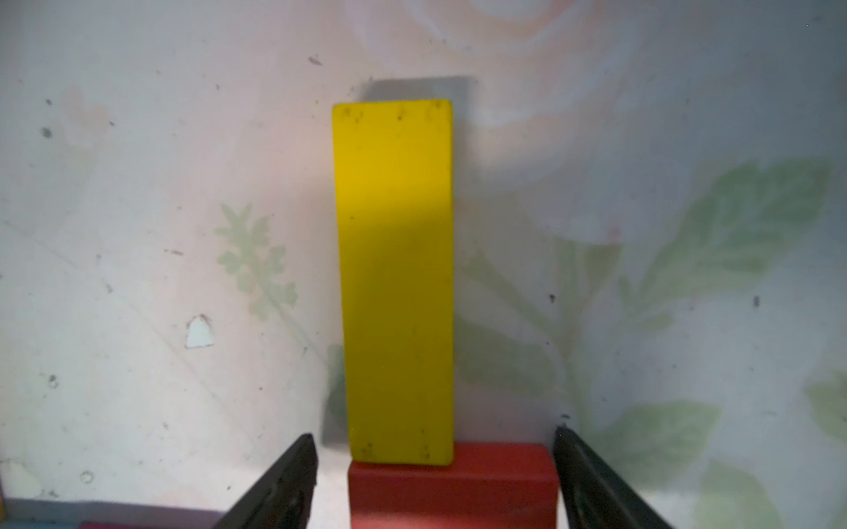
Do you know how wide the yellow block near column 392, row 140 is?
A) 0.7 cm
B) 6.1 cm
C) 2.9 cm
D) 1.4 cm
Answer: C) 2.9 cm
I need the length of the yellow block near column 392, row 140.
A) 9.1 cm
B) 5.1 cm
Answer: A) 9.1 cm
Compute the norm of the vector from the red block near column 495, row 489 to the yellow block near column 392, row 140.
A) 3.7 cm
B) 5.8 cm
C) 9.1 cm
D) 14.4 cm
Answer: C) 9.1 cm
